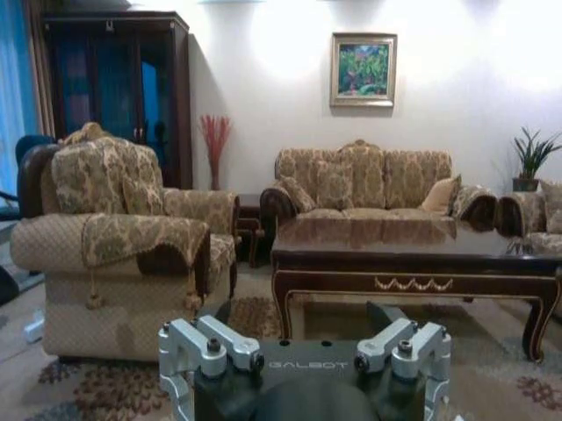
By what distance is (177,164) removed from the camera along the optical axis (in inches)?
132.39

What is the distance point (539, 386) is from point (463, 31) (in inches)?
118.02

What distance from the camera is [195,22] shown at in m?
3.48

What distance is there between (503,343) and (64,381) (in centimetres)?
263.2

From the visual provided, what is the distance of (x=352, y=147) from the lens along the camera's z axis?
3.36m

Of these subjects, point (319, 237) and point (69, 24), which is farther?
point (69, 24)

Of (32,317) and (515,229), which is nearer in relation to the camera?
(32,317)

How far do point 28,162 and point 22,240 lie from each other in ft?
1.00

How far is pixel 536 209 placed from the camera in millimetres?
2308

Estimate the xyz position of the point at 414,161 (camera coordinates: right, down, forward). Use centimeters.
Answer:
(148.3, -40.9, 322.7)

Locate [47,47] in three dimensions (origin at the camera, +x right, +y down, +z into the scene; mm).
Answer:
(-2724, -1391, 3255)

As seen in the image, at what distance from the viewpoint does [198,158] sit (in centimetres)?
365.4

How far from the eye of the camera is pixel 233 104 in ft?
11.66

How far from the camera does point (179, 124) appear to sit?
130.37 inches

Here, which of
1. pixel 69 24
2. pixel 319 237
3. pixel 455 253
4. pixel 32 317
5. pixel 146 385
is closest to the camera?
pixel 146 385

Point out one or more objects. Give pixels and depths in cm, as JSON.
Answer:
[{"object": "table", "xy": [412, 256], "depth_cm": 161.8}]

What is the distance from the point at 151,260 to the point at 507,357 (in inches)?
82.25

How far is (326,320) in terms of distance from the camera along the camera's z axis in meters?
2.08
